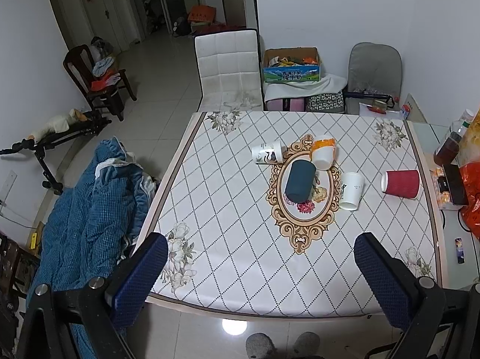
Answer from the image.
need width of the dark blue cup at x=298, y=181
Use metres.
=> 0.069 metres
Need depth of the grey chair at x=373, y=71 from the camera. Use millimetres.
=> 1275 millimetres
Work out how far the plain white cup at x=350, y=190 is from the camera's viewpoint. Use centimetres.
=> 56.5 centimetres
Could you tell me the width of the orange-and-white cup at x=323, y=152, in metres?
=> 0.075 metres
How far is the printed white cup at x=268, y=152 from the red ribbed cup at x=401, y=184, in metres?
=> 0.401 metres
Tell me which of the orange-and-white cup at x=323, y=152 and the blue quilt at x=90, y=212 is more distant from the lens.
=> the blue quilt
